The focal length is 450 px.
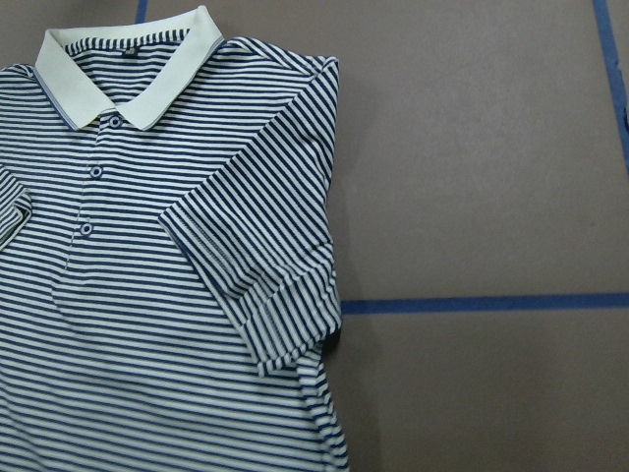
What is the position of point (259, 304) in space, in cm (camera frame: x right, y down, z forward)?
(-3.9, 4.9, 32.1)

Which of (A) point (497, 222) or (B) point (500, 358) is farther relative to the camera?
(A) point (497, 222)

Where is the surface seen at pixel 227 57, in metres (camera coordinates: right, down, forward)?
(-0.077, -0.155, 0.398)

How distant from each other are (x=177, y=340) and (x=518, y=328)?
9.23 inches

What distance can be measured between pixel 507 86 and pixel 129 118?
12.29 inches

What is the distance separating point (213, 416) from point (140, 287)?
112 millimetres

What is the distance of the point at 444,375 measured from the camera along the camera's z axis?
0.296 metres

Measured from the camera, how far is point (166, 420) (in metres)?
0.314

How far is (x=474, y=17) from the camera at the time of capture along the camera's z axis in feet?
1.212

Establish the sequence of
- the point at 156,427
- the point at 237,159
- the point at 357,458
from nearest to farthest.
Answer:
the point at 357,458
the point at 156,427
the point at 237,159

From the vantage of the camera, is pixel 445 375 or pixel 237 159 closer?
pixel 445 375

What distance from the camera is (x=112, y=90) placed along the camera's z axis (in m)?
0.417

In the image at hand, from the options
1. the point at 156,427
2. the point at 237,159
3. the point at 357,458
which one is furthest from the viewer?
the point at 237,159

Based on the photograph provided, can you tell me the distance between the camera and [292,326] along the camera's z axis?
0.310m

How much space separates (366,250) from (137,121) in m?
0.229

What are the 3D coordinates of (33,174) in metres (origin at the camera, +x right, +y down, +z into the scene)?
(-0.254, -0.054, 0.409)

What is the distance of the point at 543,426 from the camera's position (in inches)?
10.87

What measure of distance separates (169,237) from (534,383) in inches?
10.89

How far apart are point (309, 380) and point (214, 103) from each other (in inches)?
9.56

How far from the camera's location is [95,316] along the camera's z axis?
1.136ft

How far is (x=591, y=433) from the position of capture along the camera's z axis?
27.0 centimetres

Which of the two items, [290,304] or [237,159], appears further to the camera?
[237,159]

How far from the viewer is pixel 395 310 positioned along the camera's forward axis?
0.314 meters
